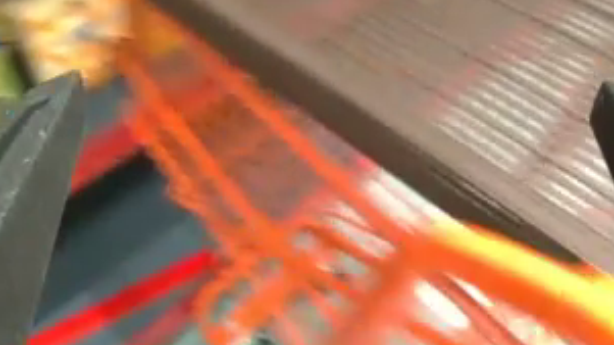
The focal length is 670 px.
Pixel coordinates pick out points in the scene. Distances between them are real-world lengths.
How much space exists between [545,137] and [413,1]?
0.137 meters

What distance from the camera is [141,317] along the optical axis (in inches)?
42.96

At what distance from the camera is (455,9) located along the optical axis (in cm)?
44.4

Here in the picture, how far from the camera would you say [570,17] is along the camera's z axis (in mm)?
442

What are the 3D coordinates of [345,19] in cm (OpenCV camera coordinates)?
(2.5, -10.2, 43.6)

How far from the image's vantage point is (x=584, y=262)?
0.255 m

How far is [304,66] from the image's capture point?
33.9 centimetres

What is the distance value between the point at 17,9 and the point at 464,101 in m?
0.453

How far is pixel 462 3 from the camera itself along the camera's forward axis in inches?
17.65

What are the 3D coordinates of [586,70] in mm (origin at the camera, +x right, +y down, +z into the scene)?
(172, -64, 410)

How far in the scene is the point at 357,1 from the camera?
448 mm

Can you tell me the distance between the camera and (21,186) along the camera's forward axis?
90mm

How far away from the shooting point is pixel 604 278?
248mm

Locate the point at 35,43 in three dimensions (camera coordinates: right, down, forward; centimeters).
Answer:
(-26.5, -12.6, 63.3)
